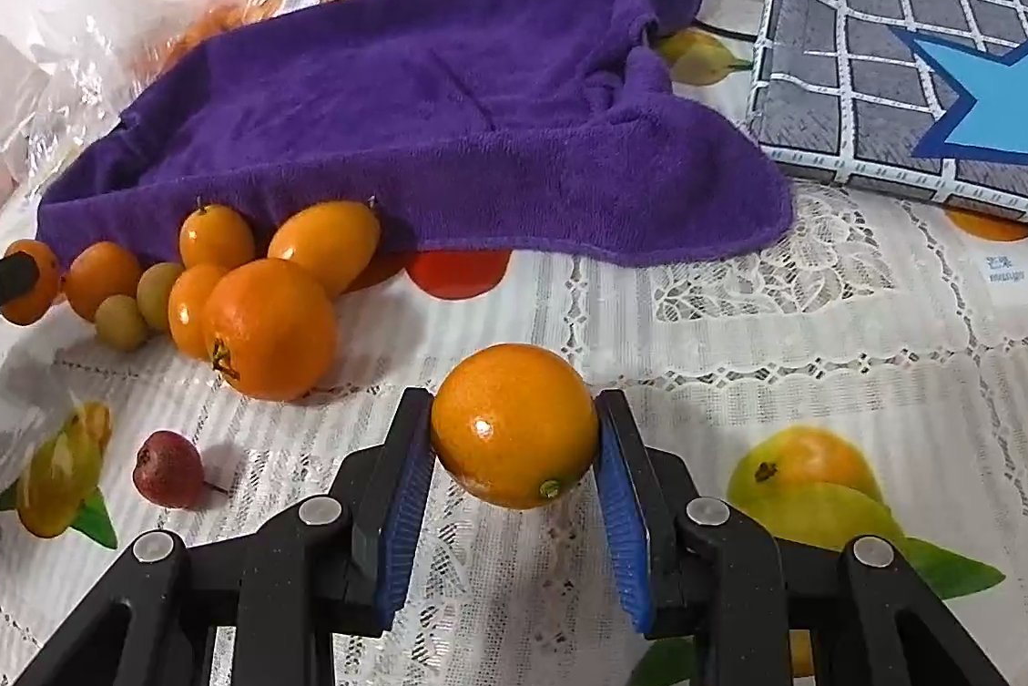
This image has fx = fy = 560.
If this photo were rotated a quarter turn counterclockwise, would the glossy round orange at column 514, row 421 end up above or below the smaller oval fruit at column 332, row 240?

above

Which half of the photo would a careless crop have to discard to lose the smaller oval fruit at column 332, row 240, right or left?

left

